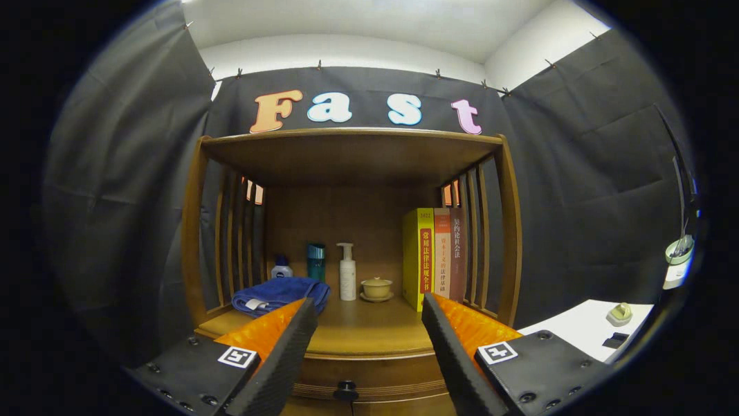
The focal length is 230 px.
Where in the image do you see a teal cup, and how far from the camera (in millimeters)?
(315, 260), 598 millimeters

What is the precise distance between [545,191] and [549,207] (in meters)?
0.13

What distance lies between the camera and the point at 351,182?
645 millimetres

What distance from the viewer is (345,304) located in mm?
556

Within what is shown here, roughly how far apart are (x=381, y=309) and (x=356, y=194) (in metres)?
0.39

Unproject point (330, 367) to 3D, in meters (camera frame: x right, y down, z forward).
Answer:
(-0.062, 0.288, 0.268)

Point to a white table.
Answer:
(588, 326)

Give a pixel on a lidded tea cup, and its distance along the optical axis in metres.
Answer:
(376,288), 0.560 metres

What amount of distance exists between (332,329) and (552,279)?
1.34 metres

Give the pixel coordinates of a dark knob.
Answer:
(344, 390)

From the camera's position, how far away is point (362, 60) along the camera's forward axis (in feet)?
5.30

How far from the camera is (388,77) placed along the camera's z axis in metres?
1.50

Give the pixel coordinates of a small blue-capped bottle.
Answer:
[281,268]

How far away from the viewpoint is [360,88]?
4.630 ft

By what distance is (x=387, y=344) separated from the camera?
1.036ft

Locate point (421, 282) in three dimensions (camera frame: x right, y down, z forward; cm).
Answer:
(11.9, 19.2, 48.0)

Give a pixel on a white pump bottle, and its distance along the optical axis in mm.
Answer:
[347,272], 605 mm

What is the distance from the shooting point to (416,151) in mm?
426

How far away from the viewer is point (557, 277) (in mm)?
947

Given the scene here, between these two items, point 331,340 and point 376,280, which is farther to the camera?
point 376,280

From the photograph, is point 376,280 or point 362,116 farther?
point 362,116

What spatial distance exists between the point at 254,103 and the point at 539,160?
1980 mm

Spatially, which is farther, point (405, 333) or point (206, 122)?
point (206, 122)
